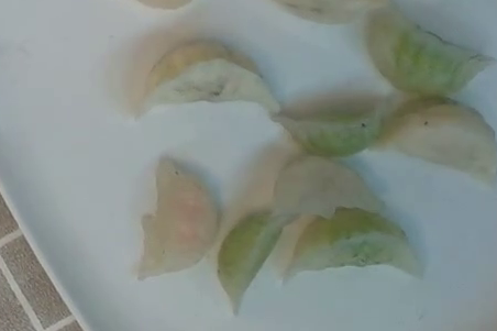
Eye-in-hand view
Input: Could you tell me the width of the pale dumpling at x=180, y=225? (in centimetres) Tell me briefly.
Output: Something like 2.9 cm.
